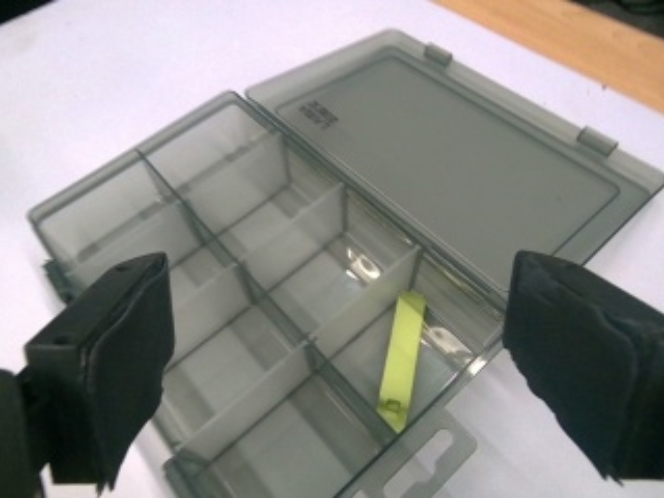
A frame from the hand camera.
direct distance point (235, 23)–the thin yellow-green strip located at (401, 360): 30.6 centimetres
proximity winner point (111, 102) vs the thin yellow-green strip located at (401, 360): the thin yellow-green strip located at (401, 360)
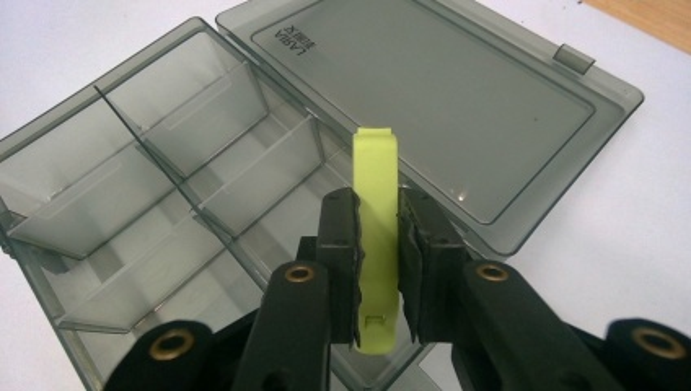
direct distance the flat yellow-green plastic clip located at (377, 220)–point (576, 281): 12.7 centimetres
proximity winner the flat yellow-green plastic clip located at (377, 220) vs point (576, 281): the flat yellow-green plastic clip located at (377, 220)
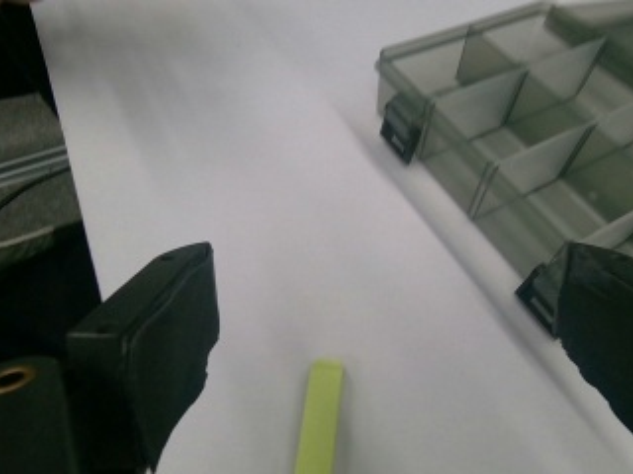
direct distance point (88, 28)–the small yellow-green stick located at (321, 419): 32.6 centimetres
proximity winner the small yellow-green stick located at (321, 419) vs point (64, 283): the small yellow-green stick located at (321, 419)
